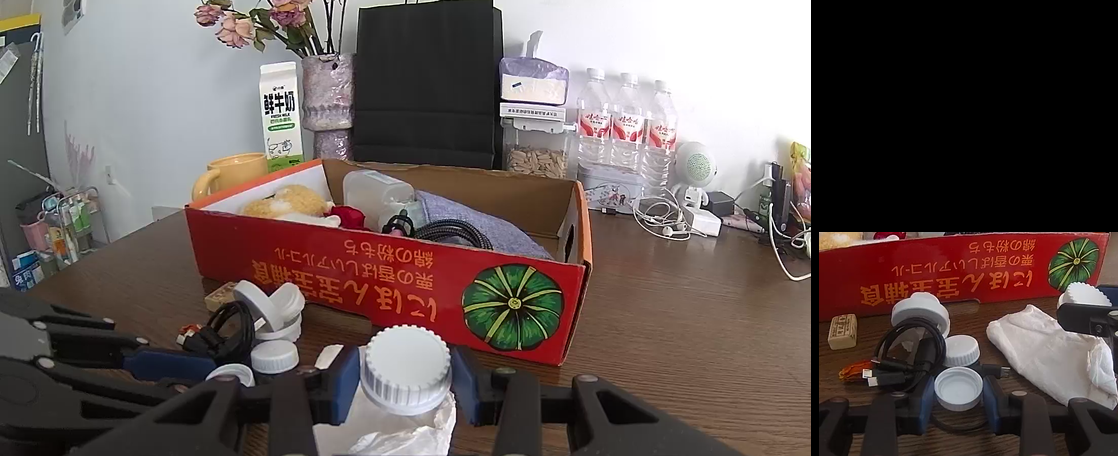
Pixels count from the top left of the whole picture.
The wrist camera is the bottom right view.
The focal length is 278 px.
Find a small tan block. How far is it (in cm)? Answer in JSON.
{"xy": [843, 331], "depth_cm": 20.7}
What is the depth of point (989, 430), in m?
0.153
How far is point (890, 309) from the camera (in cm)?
23.9
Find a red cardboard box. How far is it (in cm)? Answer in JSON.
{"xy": [932, 278], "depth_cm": 22.8}
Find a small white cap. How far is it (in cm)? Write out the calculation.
Location: (959, 388)
Edges: (958, 366), (958, 411)
Size in pixels = 411 − 366 = 45 px
Real size ≈ 2.5 cm
Distance = focal length × real size ÷ size in pixels = 278 × 2.5 ÷ 45 = 15.4 cm
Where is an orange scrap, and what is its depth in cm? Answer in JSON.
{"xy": [852, 375], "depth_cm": 17.5}
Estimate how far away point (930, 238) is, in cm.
20.6
